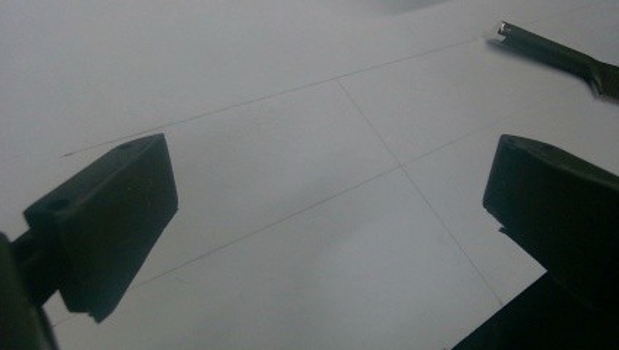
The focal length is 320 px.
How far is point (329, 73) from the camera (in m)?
0.264
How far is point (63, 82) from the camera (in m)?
0.211
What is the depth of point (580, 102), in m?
0.305
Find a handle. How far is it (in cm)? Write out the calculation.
Location: (559, 56)
Opposite edges: (498, 31), (592, 69)
Apparent size = sqrt((592 - 498)**2 + (69 - 31)**2) = 101 px
Physical size ~ 10.2 cm
Distance from the camera = focal length * physical size / apparent size = 320 * 10.2 / 101 = 32.3 cm
